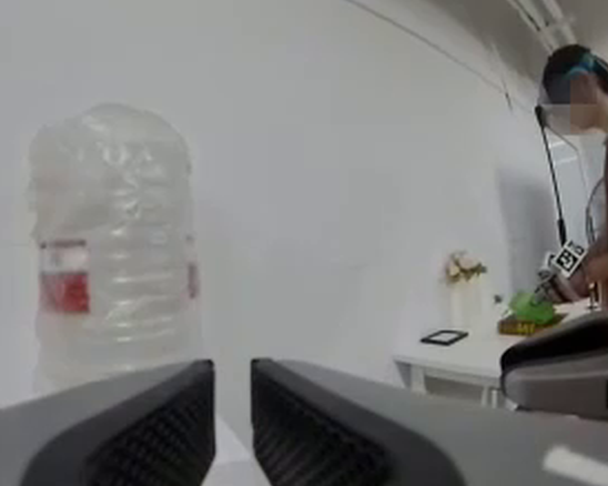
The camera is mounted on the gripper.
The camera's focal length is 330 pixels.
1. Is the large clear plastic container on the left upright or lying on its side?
Upright
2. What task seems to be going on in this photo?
Handling objects with hand-held grippers
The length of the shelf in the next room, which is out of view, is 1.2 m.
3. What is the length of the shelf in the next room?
1.2 m
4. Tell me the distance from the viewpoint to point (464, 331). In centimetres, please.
120.8 centimetres
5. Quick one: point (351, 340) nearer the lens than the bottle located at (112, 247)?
no
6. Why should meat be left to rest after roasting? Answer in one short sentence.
Resting helps the meat keep its juices when it is cut.
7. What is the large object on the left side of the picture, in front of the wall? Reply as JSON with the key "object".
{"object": "large clear plastic water bottle"}
